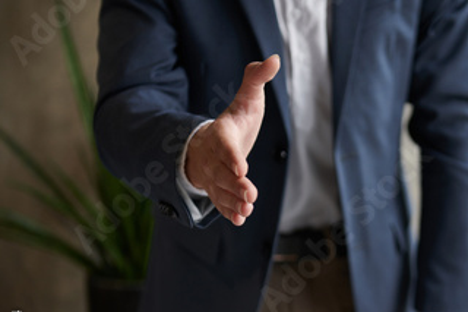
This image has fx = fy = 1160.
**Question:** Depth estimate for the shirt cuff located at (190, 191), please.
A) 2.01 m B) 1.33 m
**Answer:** B) 1.33 m

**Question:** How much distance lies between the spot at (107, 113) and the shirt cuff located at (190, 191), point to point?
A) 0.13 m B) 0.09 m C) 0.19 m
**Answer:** C) 0.19 m

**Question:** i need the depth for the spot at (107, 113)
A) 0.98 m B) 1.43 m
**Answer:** B) 1.43 m

